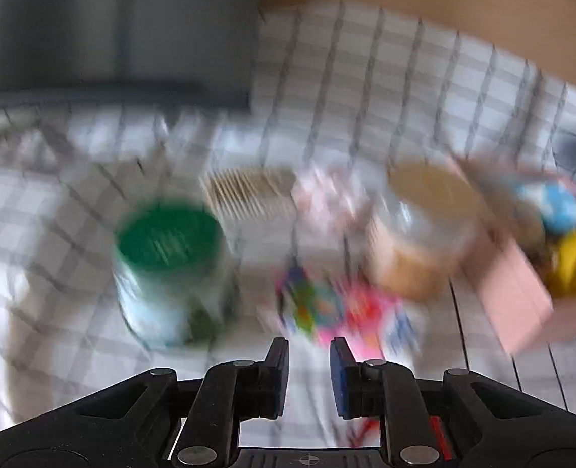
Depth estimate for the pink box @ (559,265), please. roughly 285 millimeters
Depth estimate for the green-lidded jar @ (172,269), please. roughly 209 millimeters
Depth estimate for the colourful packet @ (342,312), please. roughly 265 millimeters
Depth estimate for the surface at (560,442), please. roughly 50 millimeters
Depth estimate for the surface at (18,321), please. roughly 234 millimeters
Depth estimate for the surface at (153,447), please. roughly 65 millimeters
